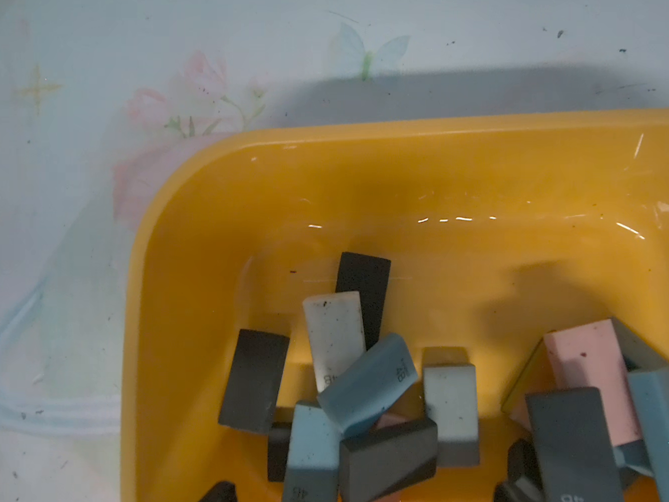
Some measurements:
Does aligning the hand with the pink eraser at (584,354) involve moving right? Yep.
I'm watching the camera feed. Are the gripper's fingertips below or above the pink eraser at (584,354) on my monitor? The gripper's fingertips appear below the pink eraser at (584,354) in the shot.
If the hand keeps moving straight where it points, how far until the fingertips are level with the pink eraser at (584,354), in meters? I'd say 0.047 meters.
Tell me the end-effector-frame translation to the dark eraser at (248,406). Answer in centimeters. You'd move 5.6 centimeters to the left, 3.0 centimeters down and 5.4 centimeters forward.
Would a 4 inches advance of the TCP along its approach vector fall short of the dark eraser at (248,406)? Nope.
